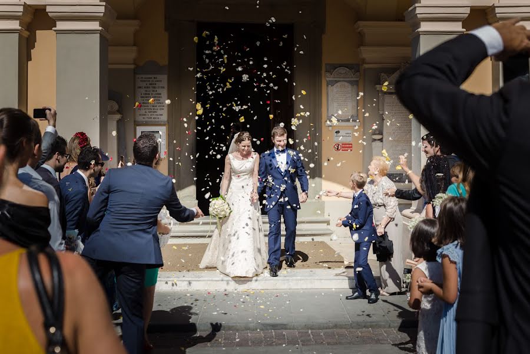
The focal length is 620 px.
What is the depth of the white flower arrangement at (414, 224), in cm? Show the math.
Edges: (423, 216), (409, 230)
Real span ≈ 16.7 cm
Apparent span = sqrt((423 - 409)^2 + (230 - 216)^2) = 20 px
Depth = focal length * real span / apparent span = 620 * 16.7 / 20 = 517.7 cm
